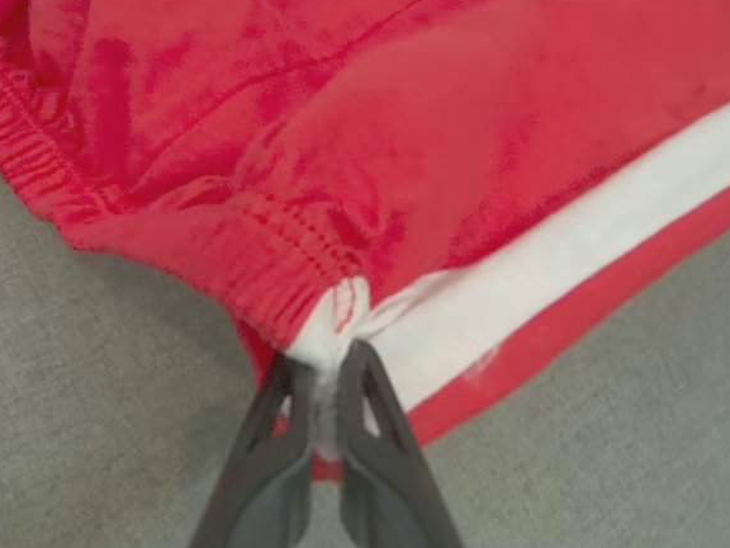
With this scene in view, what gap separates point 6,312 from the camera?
172mm

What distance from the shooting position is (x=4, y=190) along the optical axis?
18.2 cm

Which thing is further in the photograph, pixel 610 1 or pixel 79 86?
pixel 610 1

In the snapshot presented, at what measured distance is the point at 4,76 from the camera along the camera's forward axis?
7.03 inches

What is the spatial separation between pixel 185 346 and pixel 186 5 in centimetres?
10.5

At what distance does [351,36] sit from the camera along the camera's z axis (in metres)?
0.219

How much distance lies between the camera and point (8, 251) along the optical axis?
17.7 cm

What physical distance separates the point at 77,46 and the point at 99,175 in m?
0.039

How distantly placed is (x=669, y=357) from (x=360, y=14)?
179 millimetres

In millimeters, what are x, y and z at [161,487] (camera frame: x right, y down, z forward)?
(-60, 63, 173)

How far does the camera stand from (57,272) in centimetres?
18.0

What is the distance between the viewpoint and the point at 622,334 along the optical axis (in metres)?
0.250

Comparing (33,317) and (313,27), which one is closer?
(33,317)

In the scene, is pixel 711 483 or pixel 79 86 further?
pixel 711 483

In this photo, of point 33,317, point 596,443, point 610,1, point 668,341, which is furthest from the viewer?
point 668,341

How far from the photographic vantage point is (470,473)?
21.1 centimetres

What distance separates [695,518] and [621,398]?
60 mm

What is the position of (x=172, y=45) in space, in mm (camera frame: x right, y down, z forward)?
(-57, -68, 185)

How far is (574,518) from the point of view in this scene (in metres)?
0.224

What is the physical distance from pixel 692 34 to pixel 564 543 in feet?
0.564

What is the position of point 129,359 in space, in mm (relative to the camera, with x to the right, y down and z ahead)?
(-71, 26, 180)

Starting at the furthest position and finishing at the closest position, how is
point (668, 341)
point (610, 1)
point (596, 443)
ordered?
1. point (668, 341)
2. point (596, 443)
3. point (610, 1)

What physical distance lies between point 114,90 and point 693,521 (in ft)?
0.863
